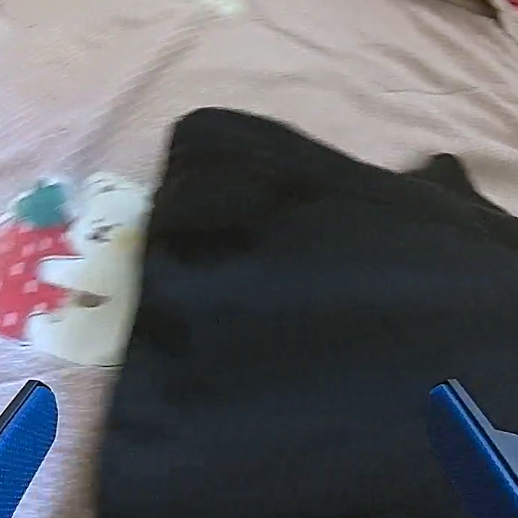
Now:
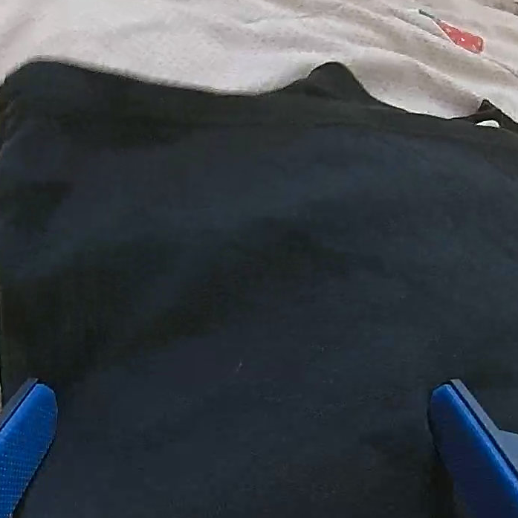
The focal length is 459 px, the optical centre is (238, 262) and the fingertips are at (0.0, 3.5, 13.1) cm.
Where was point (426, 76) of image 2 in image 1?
out of view
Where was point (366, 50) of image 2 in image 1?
[486, 142]
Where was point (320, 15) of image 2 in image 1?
[453, 94]
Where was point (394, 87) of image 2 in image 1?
[503, 183]
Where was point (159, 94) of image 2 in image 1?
[305, 154]
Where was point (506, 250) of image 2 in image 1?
out of view
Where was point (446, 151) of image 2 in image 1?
out of view
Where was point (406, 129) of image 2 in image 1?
[499, 233]
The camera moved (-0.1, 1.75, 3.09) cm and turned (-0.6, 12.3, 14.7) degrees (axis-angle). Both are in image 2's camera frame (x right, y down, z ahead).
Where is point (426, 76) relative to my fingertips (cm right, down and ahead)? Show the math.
Same point in image 1: out of view, so can't triangulate
Depth ≈ 25.9 cm
Right of the camera ≈ 12.1 cm
Down from the camera ≈ -11.9 cm
From the fingertips = (right, down, depth) - fingertips = (12.1, -11.9, 25.9) - (0.0, 3.5, 13.1) = (12.1, -15.4, 12.8) cm
Is that point where the fingertips would close? no
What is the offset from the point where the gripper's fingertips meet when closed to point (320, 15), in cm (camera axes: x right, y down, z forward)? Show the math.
Same point in image 1: (453, 94)
Lens distortion: large, but it has little effect on this depth
With the camera's turn undone = (453, 94) rotated by (0.6, -12.3, -14.7) degrees = (298, 65)
Disparity in y = 65 - 15 = 50 px
Pixels from centre = 65 - 262 = -197 px
Depth = (focal length · move down - pixels from centre · move ahead) / disparity = (459 · 1.75 - (-197) · 3.09) / 50 = (803.25 - (-608.73)) / 50 = 1411.98 / 50 = 28.2 cm
Right of the camera ≈ 5.7 cm
Down from the camera ≈ -17.2 cm
From the fingertips = (right, down, depth) - fingertips = (5.7, -17.2, 28.2) - (0.0, 3.5, 13.1) = (5.7, -20.7, 15.1) cm
Is that point where the fingertips would close? no
